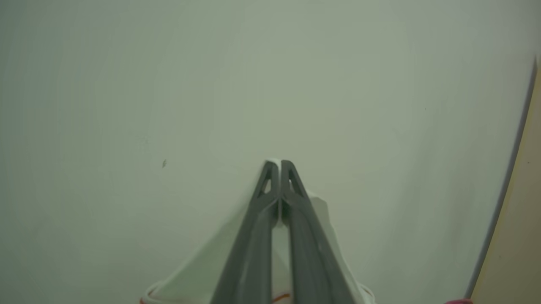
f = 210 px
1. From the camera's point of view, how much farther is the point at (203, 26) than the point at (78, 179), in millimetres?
~119 millimeters
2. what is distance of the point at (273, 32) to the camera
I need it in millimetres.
~374 millimeters
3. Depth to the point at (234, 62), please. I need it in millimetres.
~350 millimeters
